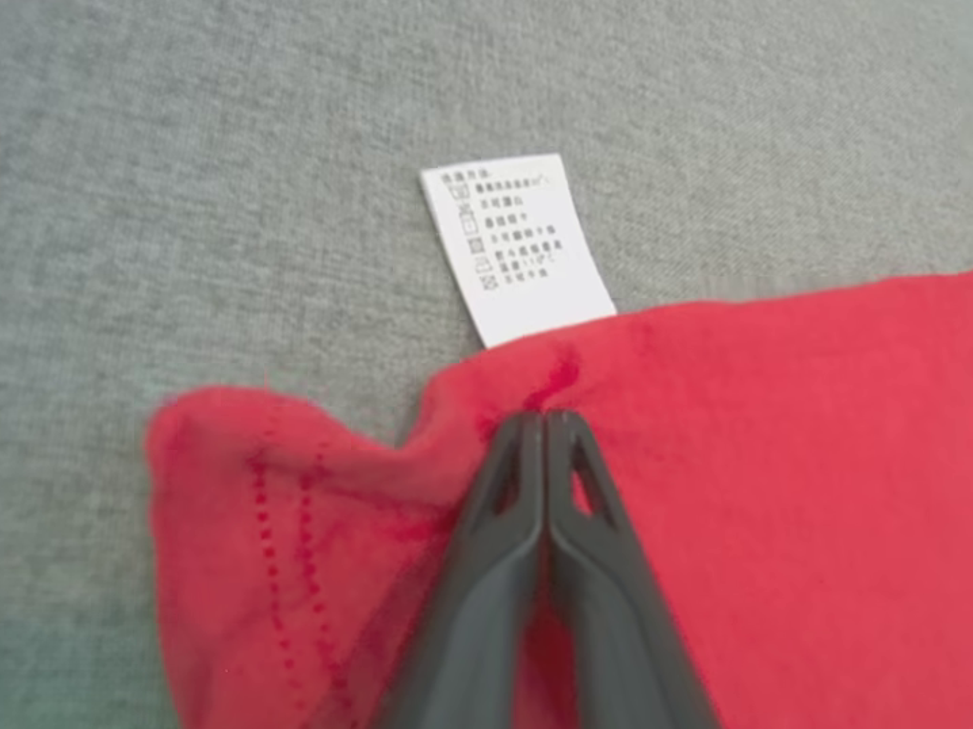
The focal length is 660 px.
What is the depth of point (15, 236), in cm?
8.0
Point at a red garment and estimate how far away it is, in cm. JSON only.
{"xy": [966, 476], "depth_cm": 14.5}
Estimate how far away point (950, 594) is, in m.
0.131
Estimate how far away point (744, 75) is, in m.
0.158
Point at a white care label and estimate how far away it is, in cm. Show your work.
Pixel: (503, 212)
Opposite edges: (487, 162), (547, 329)
Size in the image = √((547 - 487)² + (329 - 162)²) = 177 px
True size ≈ 3.2 cm
Distance = focal length × true size / size in the image = 660 × 3.2 / 177 = 11.9 cm
